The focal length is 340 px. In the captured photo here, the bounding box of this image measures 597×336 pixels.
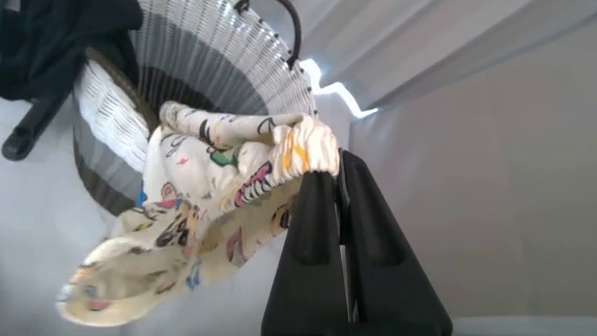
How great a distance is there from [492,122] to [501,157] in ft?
0.414

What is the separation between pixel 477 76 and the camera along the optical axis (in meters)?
1.115

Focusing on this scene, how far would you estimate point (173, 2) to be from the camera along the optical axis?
25.22 inches

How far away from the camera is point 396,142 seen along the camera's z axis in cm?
123.4

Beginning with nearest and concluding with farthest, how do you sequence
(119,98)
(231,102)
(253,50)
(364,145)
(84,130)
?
1. (119,98)
2. (84,130)
3. (253,50)
4. (231,102)
5. (364,145)

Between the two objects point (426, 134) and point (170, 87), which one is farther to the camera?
point (426, 134)

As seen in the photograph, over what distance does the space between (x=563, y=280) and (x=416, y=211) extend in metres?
0.415

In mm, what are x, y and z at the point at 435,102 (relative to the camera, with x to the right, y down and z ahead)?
(492, -237, 1194)

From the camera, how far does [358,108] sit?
1.468 m

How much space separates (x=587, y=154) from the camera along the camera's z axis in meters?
0.773

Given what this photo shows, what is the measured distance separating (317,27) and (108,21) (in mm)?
883

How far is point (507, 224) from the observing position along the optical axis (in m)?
0.831

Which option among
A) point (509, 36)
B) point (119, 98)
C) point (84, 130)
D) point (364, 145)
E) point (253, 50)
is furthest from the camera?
point (364, 145)

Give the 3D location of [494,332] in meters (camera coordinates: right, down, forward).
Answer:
(0.445, 0.373, 0.741)

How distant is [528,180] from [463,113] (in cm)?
32.4

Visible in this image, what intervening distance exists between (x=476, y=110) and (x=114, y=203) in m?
1.051

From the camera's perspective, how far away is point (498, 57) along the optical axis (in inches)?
42.78

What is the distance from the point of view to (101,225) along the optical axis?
2.503ft

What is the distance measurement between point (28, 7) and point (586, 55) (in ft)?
3.923

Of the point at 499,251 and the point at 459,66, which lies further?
the point at 459,66

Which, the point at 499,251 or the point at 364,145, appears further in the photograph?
the point at 364,145

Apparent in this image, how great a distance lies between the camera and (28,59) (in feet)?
1.349

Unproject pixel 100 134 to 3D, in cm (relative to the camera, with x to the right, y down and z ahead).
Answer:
(-30.0, -5.1, 50.7)
